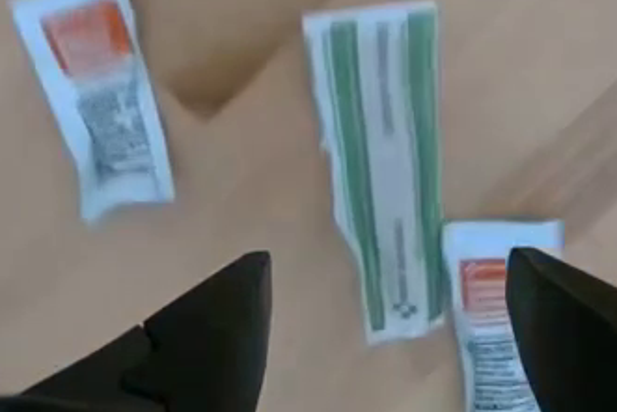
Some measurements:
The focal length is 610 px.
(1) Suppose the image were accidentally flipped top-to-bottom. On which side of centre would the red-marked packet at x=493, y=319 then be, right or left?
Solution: Right.
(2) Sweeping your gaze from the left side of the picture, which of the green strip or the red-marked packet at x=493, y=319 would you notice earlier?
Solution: The green strip.
